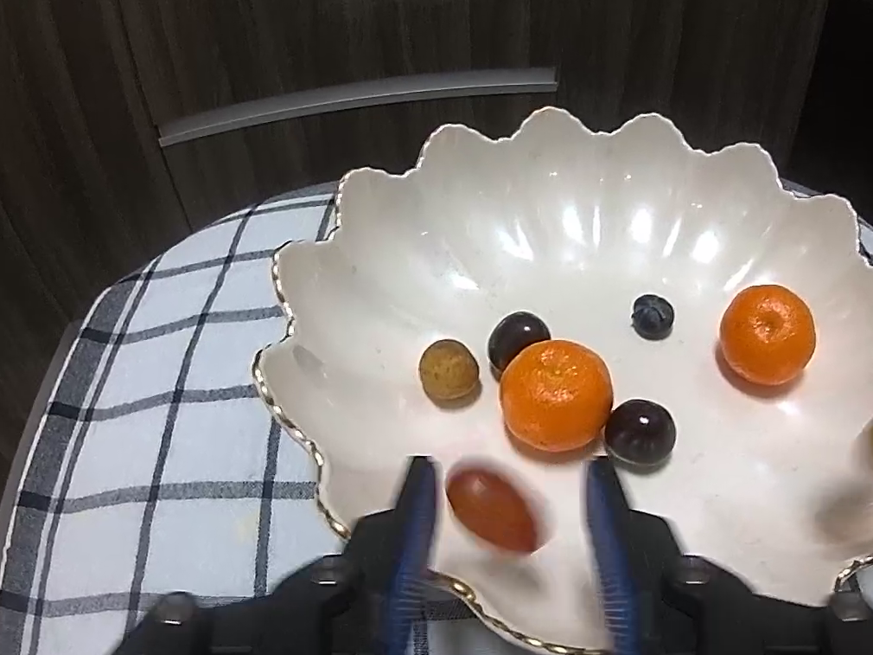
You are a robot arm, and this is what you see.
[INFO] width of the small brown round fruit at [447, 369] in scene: 0.9 inches
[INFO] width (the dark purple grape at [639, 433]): 1.1 inches
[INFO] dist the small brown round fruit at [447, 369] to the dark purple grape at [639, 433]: 3.2 inches
